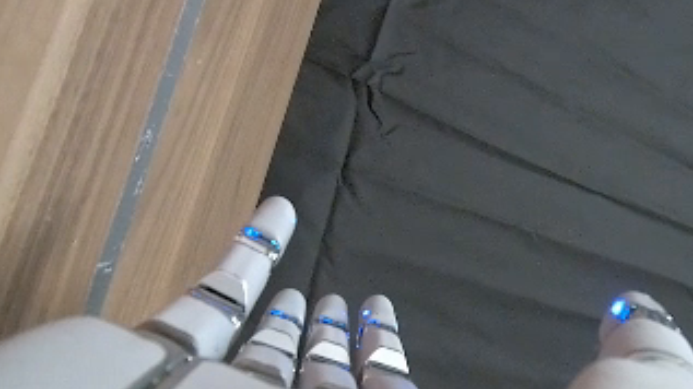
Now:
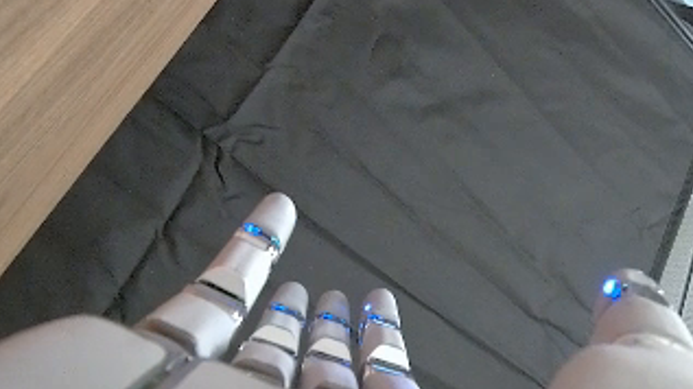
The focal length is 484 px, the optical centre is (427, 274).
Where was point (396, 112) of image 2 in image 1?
out of view
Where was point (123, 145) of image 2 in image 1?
[292, 110]
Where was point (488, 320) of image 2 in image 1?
[658, 189]
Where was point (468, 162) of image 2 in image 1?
[605, 26]
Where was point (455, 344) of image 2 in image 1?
[628, 222]
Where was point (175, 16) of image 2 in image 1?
out of view
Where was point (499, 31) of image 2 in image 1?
out of view
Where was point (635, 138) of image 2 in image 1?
out of view
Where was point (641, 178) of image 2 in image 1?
out of view
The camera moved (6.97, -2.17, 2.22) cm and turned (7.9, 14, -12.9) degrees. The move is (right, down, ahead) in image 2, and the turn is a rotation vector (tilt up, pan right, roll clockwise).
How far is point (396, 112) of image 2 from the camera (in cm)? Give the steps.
In image 1: out of view, so can't triangulate
Depth by eye ≈ 72.9 cm
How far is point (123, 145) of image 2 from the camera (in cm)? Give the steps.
In image 1: (292, 110)
Lens distortion: small, but non-square pixels can throw off triangulation
Depth by eye ≈ 54.1 cm
